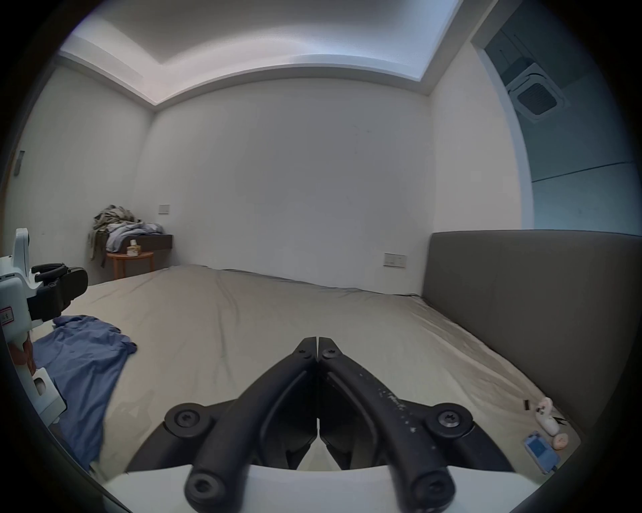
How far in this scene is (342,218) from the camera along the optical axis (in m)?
1.344

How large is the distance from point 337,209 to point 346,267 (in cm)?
42.3

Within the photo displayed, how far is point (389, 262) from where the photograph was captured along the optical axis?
4.418ft

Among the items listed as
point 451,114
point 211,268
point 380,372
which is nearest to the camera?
point 380,372

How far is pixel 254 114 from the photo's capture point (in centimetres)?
130.2

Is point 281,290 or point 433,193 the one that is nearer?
point 281,290

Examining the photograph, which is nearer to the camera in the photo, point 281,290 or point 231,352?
point 231,352

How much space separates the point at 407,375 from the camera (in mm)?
454

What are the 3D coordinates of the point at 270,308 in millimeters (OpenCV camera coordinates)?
(-239, 243, 856)

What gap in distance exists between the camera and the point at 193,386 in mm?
303

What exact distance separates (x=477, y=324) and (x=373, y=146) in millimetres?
1361

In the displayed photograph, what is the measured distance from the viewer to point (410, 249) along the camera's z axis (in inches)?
52.11

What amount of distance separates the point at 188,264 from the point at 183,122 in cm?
156.8

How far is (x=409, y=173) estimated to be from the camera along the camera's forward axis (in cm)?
127.2

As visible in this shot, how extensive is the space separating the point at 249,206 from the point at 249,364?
4.011 ft

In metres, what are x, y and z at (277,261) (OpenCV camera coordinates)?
(-0.335, 0.032, 1.408)

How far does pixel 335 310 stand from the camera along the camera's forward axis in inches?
36.70

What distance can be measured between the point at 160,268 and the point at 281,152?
1656mm

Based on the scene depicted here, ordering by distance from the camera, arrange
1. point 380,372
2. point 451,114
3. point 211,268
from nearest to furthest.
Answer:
point 380,372 → point 451,114 → point 211,268

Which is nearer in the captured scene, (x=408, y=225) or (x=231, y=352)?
(x=231, y=352)

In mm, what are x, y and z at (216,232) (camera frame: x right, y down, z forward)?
(-873, -207, 1419)

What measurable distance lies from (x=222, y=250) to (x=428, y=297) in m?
1.617

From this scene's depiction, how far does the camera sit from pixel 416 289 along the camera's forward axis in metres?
1.340
